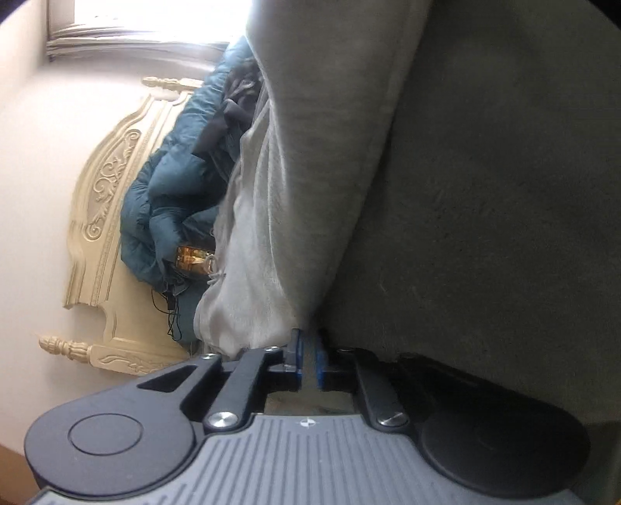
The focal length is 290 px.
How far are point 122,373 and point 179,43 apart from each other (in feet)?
7.216

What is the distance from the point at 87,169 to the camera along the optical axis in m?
1.151

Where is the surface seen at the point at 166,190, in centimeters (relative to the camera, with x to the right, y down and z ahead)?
(-47.3, -25.2, 86.4)

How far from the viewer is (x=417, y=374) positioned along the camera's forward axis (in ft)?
0.255

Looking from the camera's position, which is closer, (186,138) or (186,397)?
(186,397)

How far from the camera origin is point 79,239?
3.490 feet

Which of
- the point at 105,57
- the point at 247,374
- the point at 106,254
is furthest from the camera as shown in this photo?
the point at 105,57

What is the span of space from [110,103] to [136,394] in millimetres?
2190

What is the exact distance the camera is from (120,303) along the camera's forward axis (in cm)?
107.7

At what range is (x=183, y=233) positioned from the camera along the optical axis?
2.825ft

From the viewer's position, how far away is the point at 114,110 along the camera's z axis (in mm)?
1383

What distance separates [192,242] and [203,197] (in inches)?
6.21

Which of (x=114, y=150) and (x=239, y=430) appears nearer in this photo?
(x=239, y=430)

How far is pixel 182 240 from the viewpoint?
2.767 ft

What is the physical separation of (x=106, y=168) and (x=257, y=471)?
1707 millimetres

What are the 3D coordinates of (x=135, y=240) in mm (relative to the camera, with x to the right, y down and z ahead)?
(-716, -109, 1047)

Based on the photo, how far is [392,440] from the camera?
0.051 metres
